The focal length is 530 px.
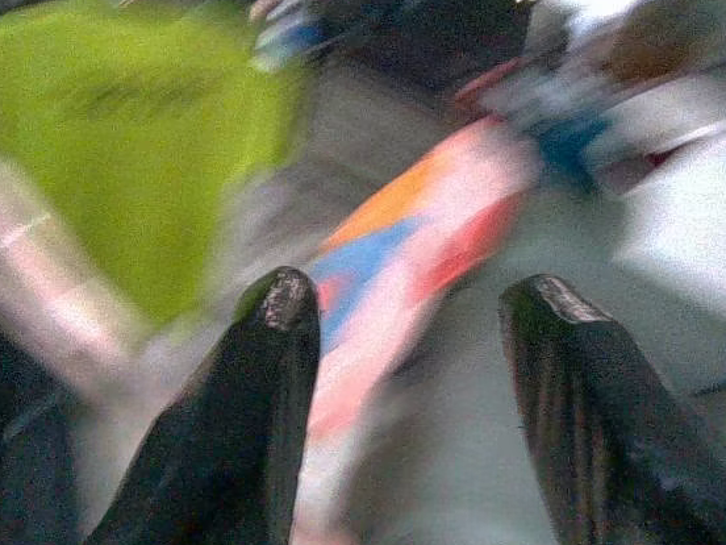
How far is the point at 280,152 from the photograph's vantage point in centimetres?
84.5

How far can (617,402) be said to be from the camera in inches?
2.46

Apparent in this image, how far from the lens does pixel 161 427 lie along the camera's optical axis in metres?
0.06

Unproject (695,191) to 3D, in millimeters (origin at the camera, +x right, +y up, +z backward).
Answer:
(541, 132, -850)

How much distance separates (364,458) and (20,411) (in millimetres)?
595

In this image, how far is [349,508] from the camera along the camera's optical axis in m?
0.85

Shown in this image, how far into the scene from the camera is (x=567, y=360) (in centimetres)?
7.2

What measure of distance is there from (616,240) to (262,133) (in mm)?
598

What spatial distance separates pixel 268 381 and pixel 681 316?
100.4 cm

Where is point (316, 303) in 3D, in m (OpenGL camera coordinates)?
(-0.008, -0.005, -0.088)

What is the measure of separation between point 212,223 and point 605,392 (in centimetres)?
84.8

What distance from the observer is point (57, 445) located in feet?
2.95

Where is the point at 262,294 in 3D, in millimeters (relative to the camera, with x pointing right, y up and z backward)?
(-16, -3, -84)

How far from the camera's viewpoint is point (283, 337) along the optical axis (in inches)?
2.86

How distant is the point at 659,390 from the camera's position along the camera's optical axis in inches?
2.54

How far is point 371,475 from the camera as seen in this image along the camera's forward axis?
2.716ft

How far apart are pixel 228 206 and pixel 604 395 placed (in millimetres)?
844
